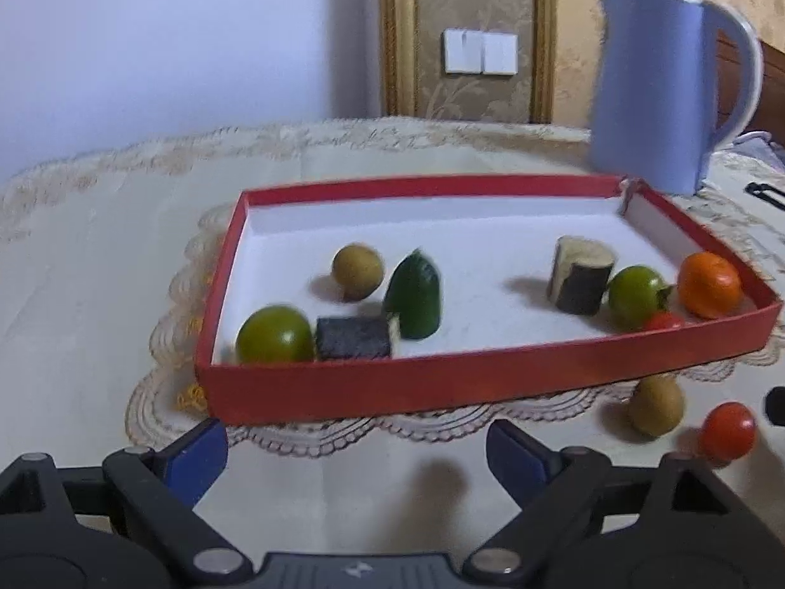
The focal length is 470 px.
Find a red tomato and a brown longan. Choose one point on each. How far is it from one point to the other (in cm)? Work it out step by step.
Red tomato: at (727, 430), depth ≈ 14.4 cm
Brown longan: at (357, 271), depth ≈ 24.2 cm
Gap in the image plane ≈ 16.6 cm
Depth gap = 24.2 − 14.4 = 9.8 cm
Total distance = √(gap in the image plane² + depth gap²) = √(16.6² + 9.8²) = 19.3 cm
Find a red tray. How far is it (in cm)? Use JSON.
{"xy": [435, 382], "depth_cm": 17.6}
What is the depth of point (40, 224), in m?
0.388
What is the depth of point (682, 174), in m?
0.409
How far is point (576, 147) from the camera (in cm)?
55.1
